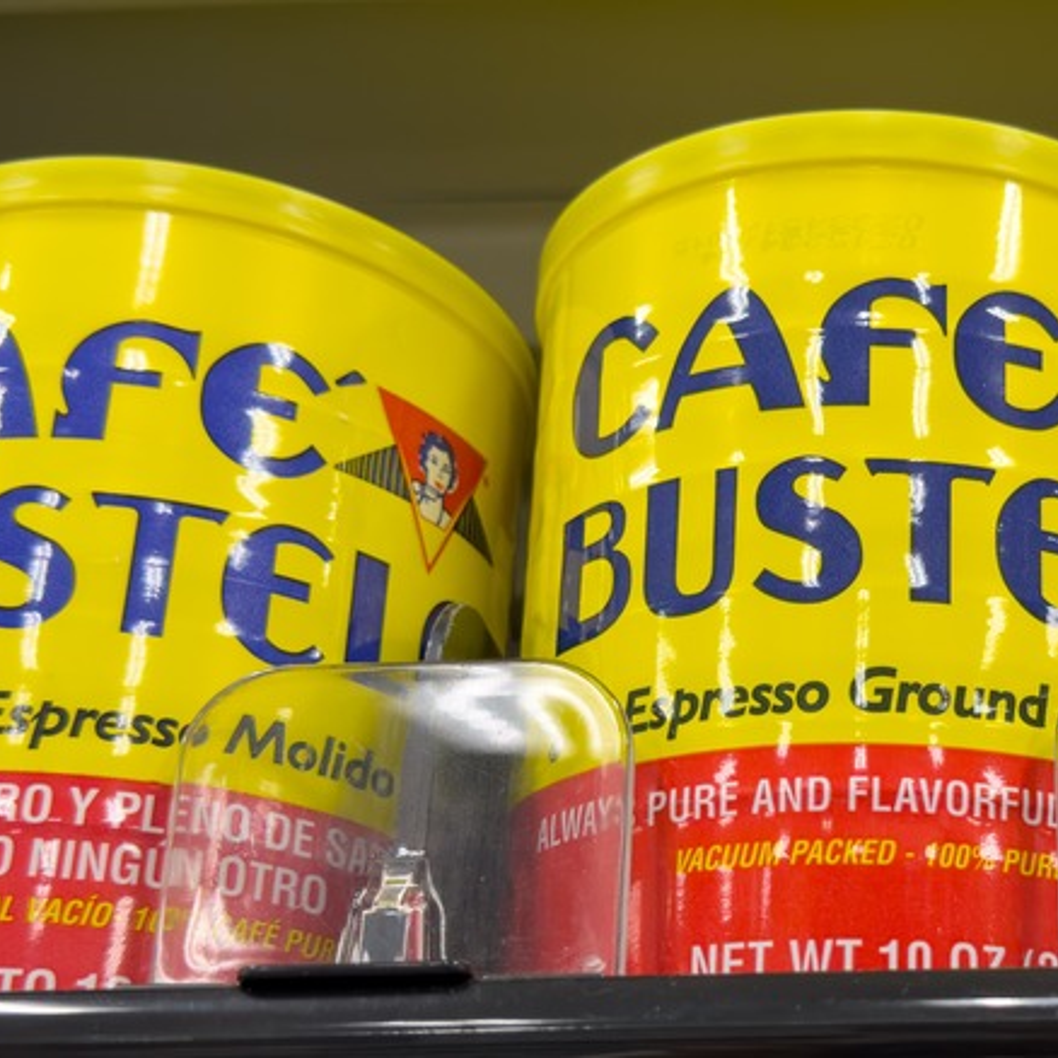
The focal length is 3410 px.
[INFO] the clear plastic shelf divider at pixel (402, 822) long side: 67 mm
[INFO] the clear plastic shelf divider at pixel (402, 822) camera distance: 492 mm
